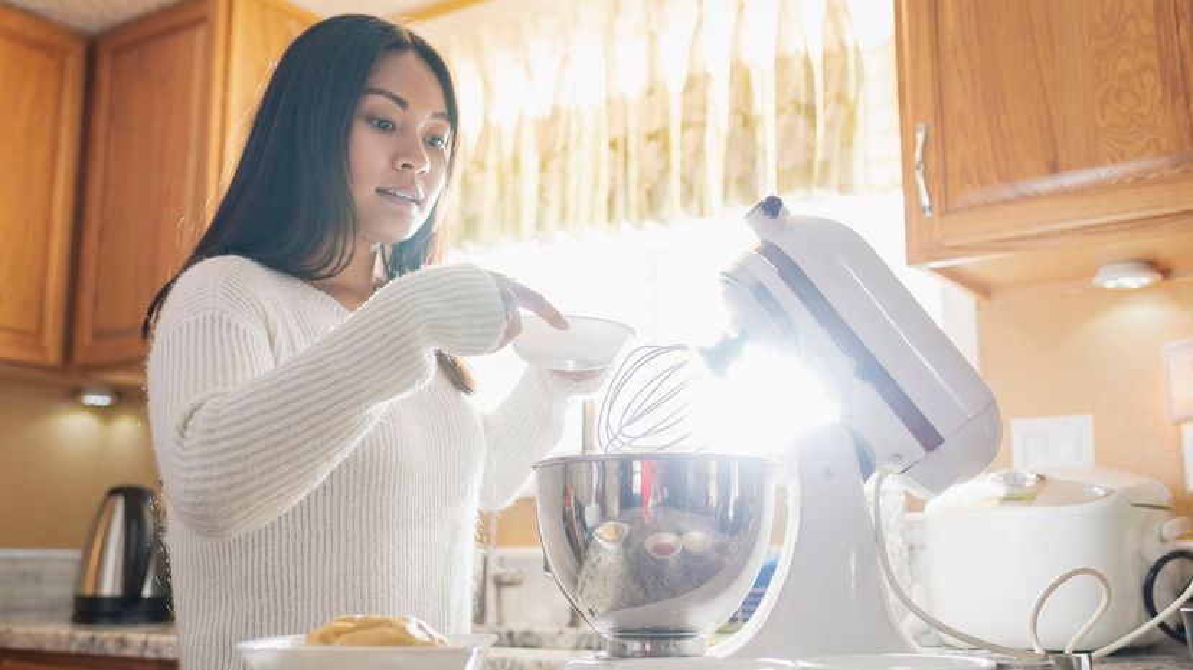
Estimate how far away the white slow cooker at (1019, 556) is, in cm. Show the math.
Edges: (921, 545), (1176, 545)
Physical size ≈ 32.7 cm
Size in pixels = 1176 - 921 = 255 px
Focal length ≈ 1110 px
Distance from the camera = focal length × physical size / size in pixels = 1110 × 32.7 / 255 = 142.3 cm
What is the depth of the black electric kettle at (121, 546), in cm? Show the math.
Edges: (121, 484), (121, 624)
Physical size ≈ 29.8 cm
Size in pixels = 624 - 484 = 140 px
Distance from the camera = focal length × physical size / size in pixels = 1110 × 29.8 / 140 = 236.3 cm
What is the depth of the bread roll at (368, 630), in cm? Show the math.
Edges: (306, 637), (445, 638)
Physical size ≈ 7.4 cm
Size in pixels = √((445 - 306)² + (638 - 637)²) = 139 px
Distance from the camera = focal length × physical size / size in pixels = 1110 × 7.4 / 139 = 59.1 cm
